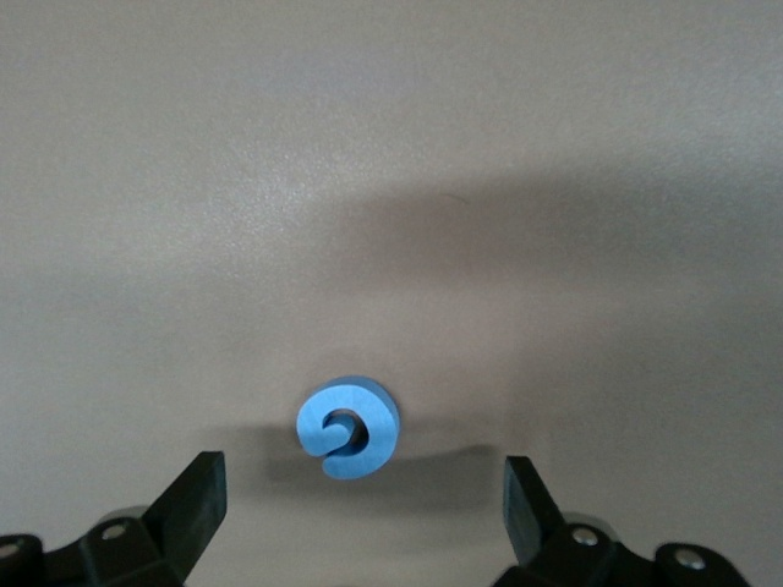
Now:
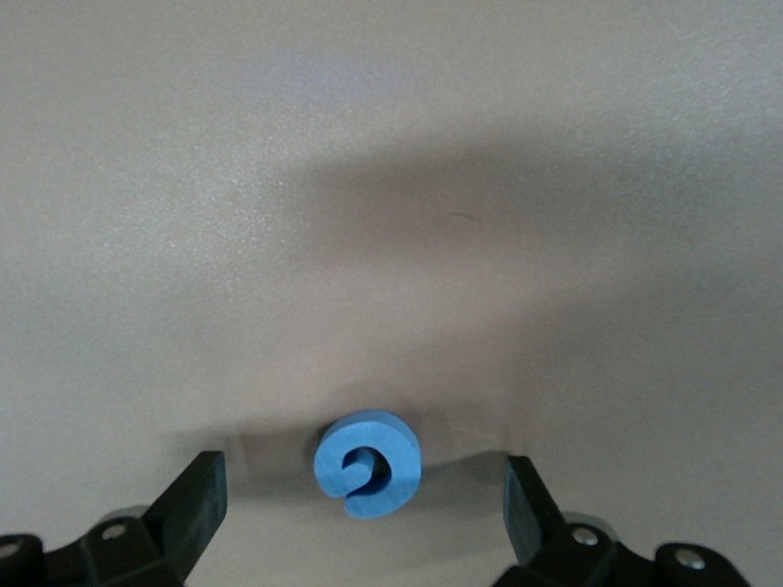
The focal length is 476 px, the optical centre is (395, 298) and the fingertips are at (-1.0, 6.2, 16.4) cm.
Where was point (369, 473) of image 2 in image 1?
[348, 435]
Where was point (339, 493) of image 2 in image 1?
[319, 452]
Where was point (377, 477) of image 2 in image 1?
[356, 442]
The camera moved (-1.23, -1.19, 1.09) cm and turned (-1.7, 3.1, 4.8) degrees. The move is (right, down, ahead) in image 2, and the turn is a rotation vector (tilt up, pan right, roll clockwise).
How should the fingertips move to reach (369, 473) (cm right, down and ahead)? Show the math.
Same point in image 1: (348, 435)
Lens distortion: small
With the camera's turn undone = (348, 435) rotated by (1.7, -3.1, -4.8) degrees = (333, 425)
Disparity in y = 425 - 473 = -48 px
Pixels from centre = 425 - 298 = 127 px
Depth = (focal length * move down - pixels from centre * move ahead) / disparity = (476 * (-1.19) - 127 * 1.09) / (-48) = (-566.44 - 138.43) / (-48) = -704.87 / (-48) = 14.7 cm
Right of the camera = (x - centre x) * depth / focal length = (369 - 395) * 14.7 / 476 = -0.8 cm
Down from the camera = (y - centre y) * depth / focal length = (473 - 298) * 14.7 / 476 = 5.4 cm
From the fingertips = (right, down, depth) - fingertips = (-0.8, 5.4, 14.7) - (-1.0, 6.2, 16.4) = (0.2, -0.8, -1.7) cm
Between the fingers? yes
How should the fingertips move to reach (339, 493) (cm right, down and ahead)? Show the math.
Same point in image 1: (319, 452)
Lens distortion: small
With the camera's turn undone = (319, 452) rotated by (1.7, -3.1, -4.8) degrees = (306, 445)
Disparity in y = 445 - 493 = -48 px
Pixels from centre = 445 - 298 = 147 px
Depth = (focal length * move down - pixels from centre * move ahead) / disparity = (476 * (-1.19) - 147 * 1.09) / (-48) = (-566.44 - 160.23) / (-48) = -726.67 / (-48) = 15.1 cm
Right of the camera = (x - centre x) * depth / focal length = (339 - 395) * 15.1 / 476 = -1.8 cm
Down from the camera = (y - centre y) * depth / focal length = (493 - 298) * 15.1 / 476 = 6.2 cm
From the fingertips = (right, down, depth) - fingertips = (-1.8, 6.2, 15.1) - (-1.0, 6.2, 16.4) = (-0.8, 0.0, -1.3) cm
Between the fingers? yes
